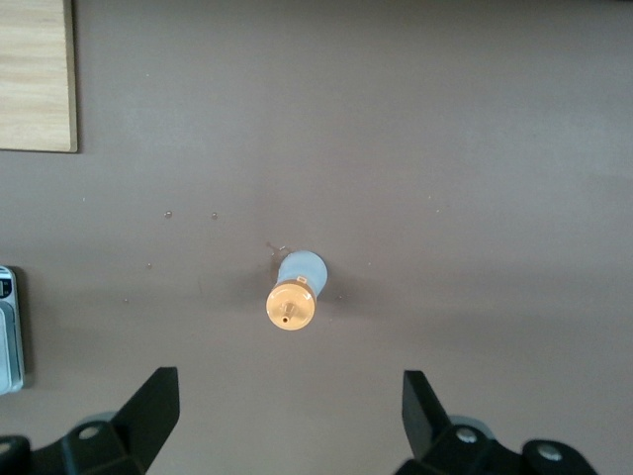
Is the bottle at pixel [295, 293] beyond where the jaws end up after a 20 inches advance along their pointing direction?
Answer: No
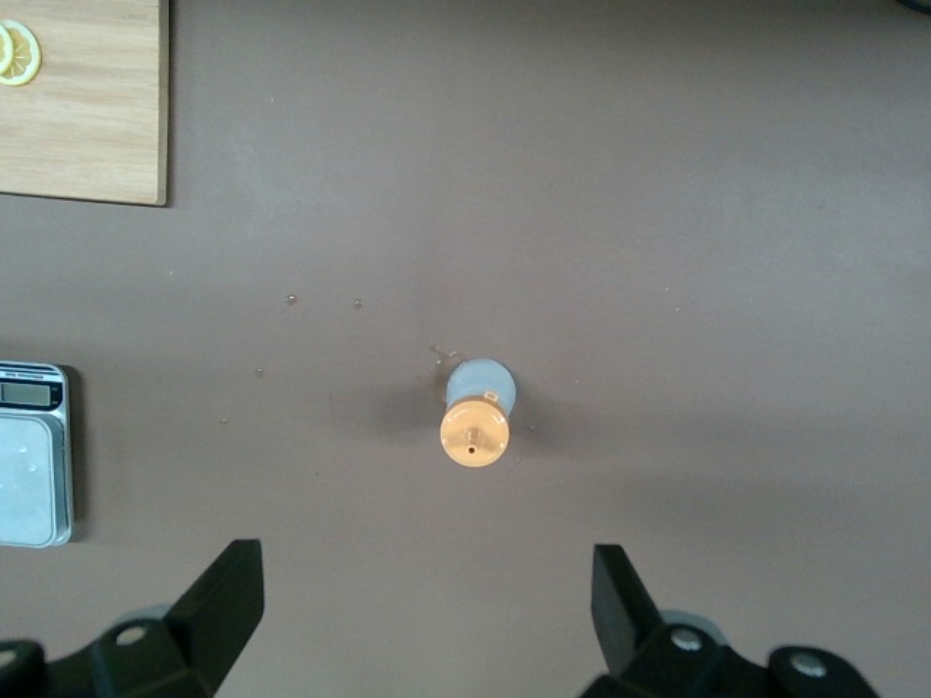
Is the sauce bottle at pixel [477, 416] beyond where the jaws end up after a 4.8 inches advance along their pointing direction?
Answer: Yes
